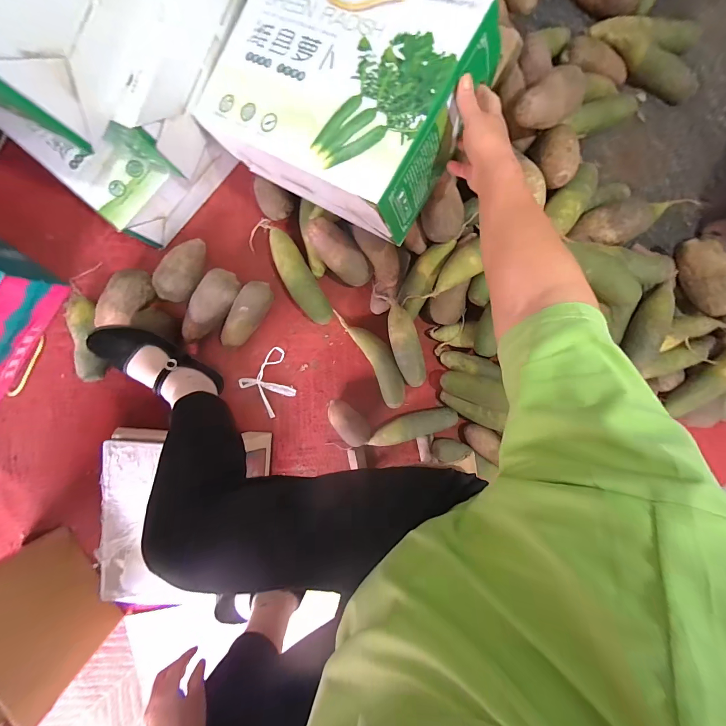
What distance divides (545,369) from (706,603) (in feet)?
0.452

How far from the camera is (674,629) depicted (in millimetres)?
132

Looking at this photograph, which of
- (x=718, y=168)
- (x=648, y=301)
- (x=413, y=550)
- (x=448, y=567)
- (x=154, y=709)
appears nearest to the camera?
(x=448, y=567)

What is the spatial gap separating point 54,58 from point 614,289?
78.4 cm

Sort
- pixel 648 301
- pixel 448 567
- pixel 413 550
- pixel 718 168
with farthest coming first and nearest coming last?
pixel 718 168 > pixel 648 301 > pixel 413 550 > pixel 448 567

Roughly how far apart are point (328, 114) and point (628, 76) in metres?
0.687

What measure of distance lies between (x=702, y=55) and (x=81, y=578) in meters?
1.746

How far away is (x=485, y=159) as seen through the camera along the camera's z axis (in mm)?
369

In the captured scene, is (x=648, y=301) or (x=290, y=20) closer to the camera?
(x=290, y=20)

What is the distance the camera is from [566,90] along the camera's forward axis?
18.90 inches

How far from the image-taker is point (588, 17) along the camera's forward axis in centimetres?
66.2

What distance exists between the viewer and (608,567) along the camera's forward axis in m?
0.154

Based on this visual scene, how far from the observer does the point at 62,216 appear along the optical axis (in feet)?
2.499

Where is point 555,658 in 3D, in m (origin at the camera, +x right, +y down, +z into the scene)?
(0.093, 0.143, 0.156)

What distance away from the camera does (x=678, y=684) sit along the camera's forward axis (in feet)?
0.403

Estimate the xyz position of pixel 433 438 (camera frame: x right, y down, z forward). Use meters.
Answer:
(0.159, 0.171, 0.731)

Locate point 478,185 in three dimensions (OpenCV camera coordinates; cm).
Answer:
(13.9, -21.3, 38.8)

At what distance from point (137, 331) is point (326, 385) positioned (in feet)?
1.239

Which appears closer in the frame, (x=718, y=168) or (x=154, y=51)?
(x=154, y=51)

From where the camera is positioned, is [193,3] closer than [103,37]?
No

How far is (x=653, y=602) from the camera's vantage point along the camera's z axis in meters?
0.139

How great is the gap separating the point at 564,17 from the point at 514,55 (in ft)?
1.097

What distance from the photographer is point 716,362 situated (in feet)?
2.065
